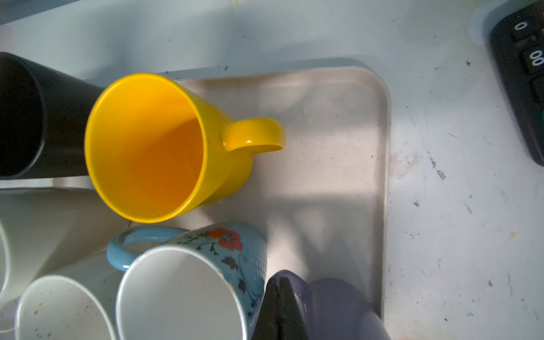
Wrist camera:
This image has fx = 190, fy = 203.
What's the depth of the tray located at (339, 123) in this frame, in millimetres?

184 mm

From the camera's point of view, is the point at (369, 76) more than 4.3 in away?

Yep

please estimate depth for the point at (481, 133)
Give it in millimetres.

168 mm

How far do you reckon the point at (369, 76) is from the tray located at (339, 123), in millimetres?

48 mm

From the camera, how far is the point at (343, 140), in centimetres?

18.4 cm

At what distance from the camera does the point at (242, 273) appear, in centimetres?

11.1 cm

